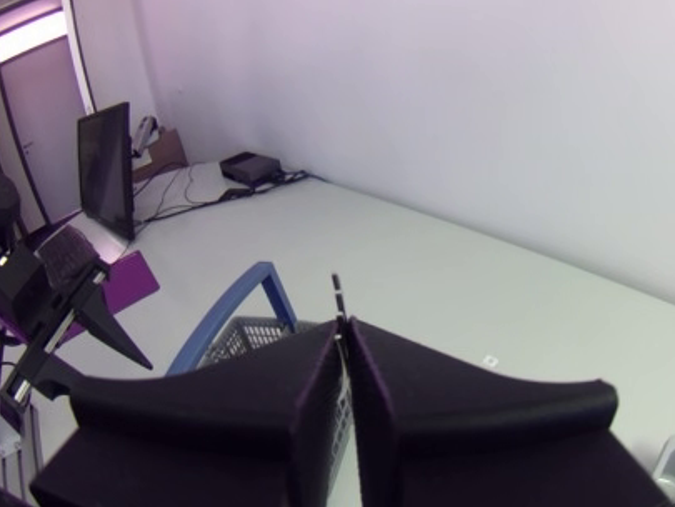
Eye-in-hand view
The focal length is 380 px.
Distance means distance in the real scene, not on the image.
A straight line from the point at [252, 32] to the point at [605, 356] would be 122.1 cm long.
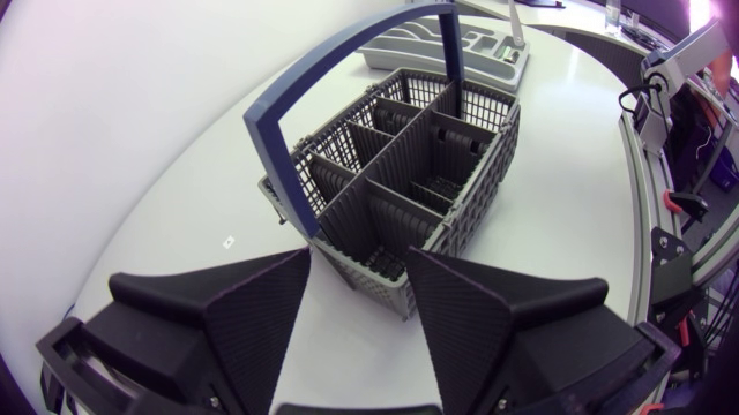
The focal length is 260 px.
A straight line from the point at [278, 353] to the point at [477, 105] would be 29.2 cm long.
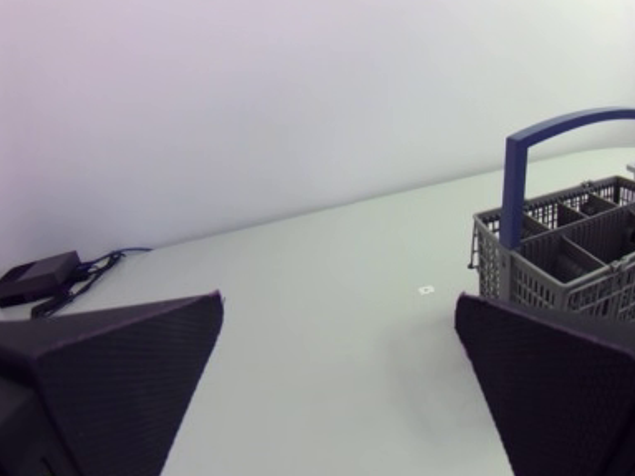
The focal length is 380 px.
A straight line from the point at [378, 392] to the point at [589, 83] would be 96.1 cm long.
